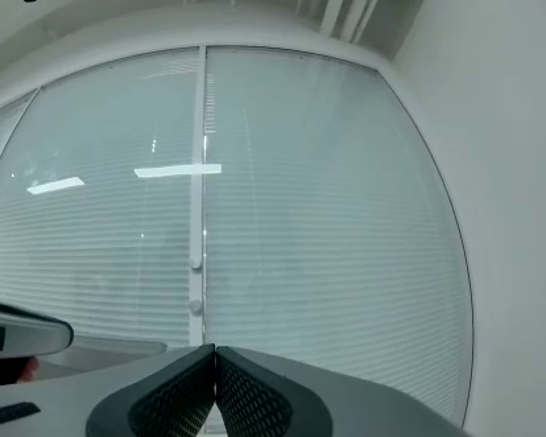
Is it the point at [135, 115] or the point at [209, 78] that's closer to the camera? The point at [135, 115]
Estimate, in the real 3D scene, the distance from the point at [364, 202] to the point at [103, 251]. Around 834 millimetres
Need the closer of the point at [103, 251] and the point at [336, 225] to the camera. The point at [103, 251]
